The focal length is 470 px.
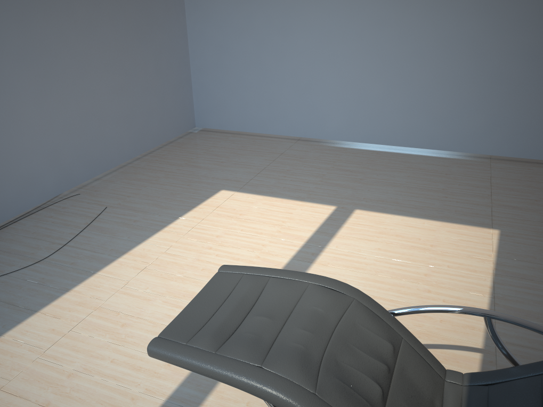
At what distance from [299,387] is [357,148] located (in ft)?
15.6

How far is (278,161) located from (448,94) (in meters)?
2.10

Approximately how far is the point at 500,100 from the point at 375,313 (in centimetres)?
423

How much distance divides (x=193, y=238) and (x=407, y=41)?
3.41 m

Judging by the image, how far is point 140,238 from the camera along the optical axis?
3.92 meters

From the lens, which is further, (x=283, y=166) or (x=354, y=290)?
(x=283, y=166)

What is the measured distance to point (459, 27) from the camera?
5.15m

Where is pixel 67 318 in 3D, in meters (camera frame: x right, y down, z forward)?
(-1.29, 0.73, 2.98)

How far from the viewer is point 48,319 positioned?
2.97 m

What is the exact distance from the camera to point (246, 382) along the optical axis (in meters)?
1.54

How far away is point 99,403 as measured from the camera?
236 cm

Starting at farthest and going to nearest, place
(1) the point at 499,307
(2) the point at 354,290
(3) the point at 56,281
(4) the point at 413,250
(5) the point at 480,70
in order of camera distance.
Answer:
(5) the point at 480,70 → (4) the point at 413,250 → (3) the point at 56,281 → (1) the point at 499,307 → (2) the point at 354,290

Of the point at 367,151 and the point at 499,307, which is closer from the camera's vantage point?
the point at 499,307

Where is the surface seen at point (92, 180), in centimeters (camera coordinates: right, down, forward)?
(-194, -25, 512)

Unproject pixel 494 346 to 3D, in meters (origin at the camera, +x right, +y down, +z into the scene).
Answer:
(1.26, 0.81, 2.68)

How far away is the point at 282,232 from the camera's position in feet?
13.0

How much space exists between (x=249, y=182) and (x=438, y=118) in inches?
95.6

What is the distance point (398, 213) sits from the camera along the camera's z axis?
426cm

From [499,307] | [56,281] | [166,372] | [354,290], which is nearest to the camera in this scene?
[354,290]

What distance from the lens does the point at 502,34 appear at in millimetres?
5020

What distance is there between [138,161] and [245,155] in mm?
1306

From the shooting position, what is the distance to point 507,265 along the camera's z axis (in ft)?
11.3

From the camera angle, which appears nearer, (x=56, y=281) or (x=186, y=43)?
(x=56, y=281)
